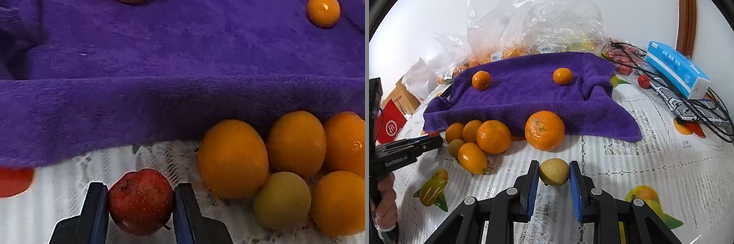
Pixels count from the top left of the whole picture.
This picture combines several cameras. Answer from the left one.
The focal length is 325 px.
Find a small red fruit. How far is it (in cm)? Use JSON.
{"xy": [141, 201], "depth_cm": 10.6}
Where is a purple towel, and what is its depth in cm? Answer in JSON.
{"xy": [172, 61], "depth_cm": 19.1}
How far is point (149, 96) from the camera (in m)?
0.13
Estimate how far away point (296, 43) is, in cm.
22.9
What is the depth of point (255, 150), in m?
0.13
